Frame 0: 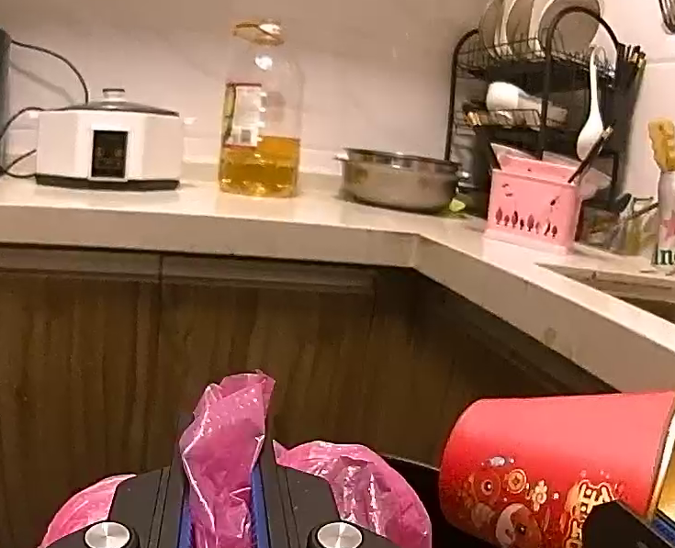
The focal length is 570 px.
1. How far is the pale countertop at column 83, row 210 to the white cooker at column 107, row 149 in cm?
24.8
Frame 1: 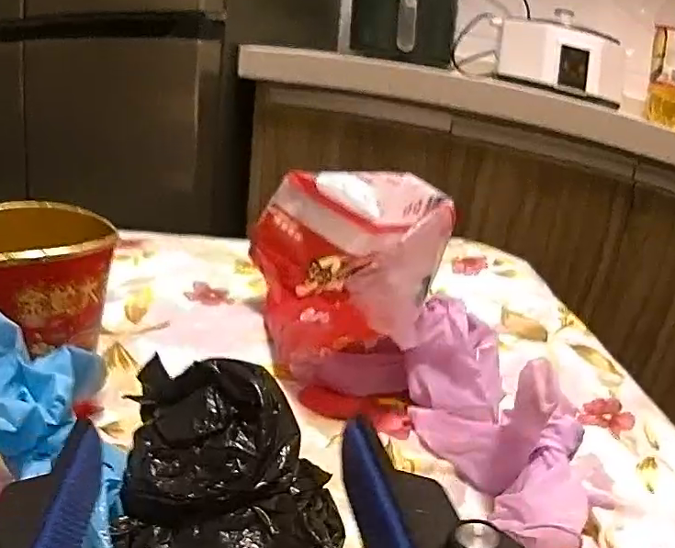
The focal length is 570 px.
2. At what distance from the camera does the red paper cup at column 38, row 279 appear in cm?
17.3
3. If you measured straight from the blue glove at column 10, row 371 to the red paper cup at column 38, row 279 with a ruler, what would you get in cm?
3.5
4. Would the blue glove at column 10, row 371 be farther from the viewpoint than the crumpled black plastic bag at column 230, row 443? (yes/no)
yes
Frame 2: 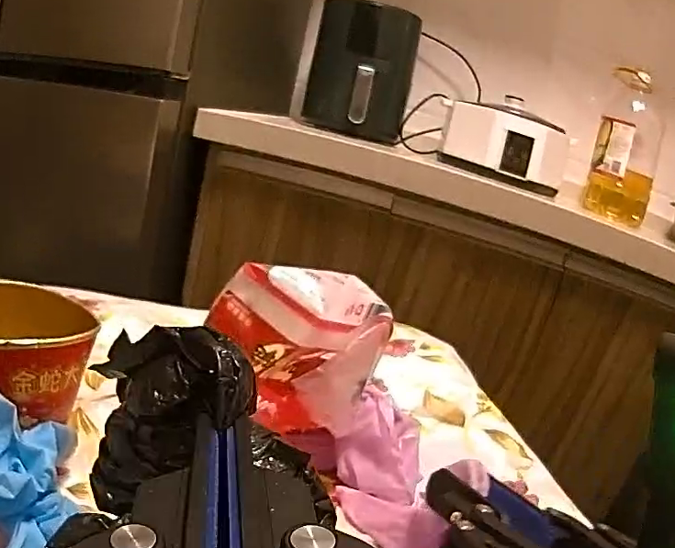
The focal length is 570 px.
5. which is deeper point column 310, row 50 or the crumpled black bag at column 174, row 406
point column 310, row 50
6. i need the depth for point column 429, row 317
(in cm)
89.6
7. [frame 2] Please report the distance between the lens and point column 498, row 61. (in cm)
128.3
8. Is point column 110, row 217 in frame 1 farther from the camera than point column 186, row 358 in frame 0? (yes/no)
yes
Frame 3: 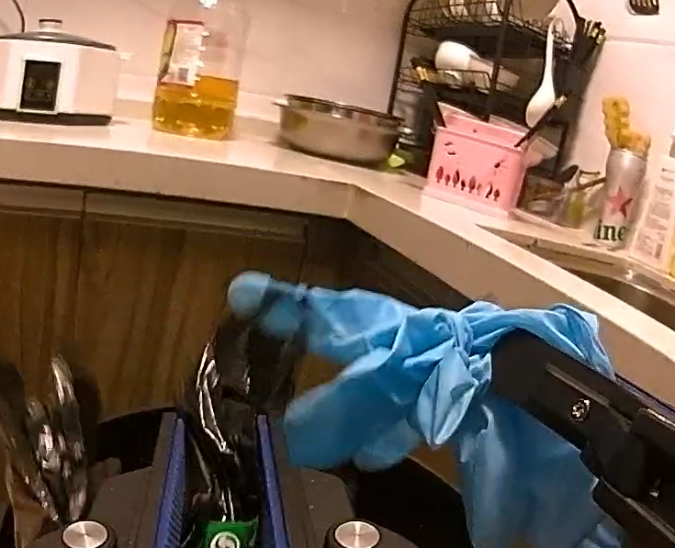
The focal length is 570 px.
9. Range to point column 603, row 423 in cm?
11.0
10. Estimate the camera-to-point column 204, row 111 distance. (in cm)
95.1
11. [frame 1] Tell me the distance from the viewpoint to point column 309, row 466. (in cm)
13.9
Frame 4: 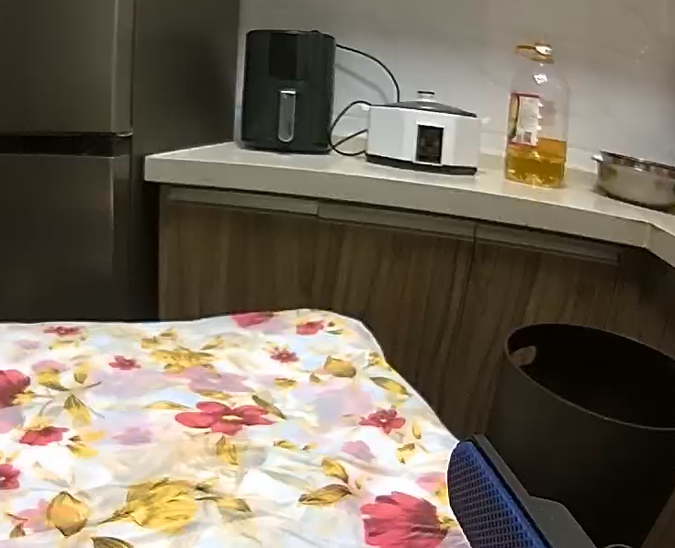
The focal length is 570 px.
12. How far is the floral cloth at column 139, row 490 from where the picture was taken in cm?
34.3
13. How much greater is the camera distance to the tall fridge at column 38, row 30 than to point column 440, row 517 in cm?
47.7
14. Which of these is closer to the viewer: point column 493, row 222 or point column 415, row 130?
point column 493, row 222
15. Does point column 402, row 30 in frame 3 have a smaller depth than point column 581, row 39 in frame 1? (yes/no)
no
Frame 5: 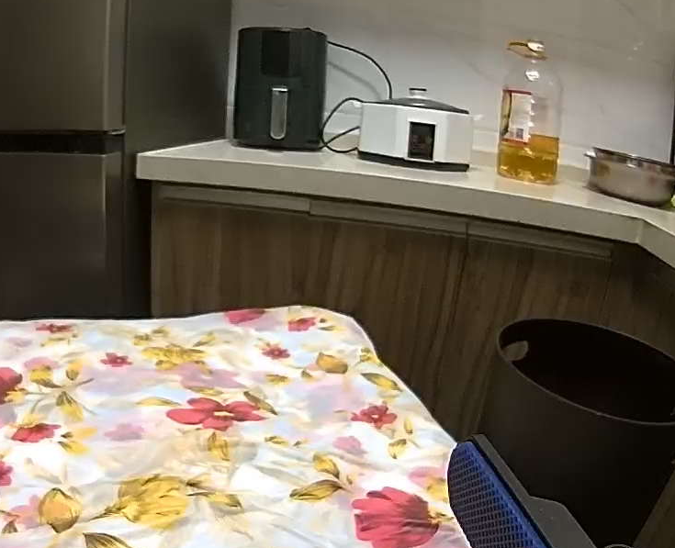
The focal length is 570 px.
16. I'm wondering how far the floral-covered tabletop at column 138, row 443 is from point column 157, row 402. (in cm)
6.9
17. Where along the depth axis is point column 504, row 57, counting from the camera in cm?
141.0
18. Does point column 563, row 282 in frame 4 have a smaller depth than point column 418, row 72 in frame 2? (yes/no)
yes
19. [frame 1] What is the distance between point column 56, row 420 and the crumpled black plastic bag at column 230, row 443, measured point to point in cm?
6.7
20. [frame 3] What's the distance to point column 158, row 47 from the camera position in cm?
107.5
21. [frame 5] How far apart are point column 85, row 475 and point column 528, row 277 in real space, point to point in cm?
86.2
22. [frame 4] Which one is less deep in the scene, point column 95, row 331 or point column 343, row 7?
point column 95, row 331
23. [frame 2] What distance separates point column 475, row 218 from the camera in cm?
84.9
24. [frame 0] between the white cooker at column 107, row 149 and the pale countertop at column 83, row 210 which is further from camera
white cooker
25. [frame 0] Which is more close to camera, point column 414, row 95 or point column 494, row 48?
point column 494, row 48
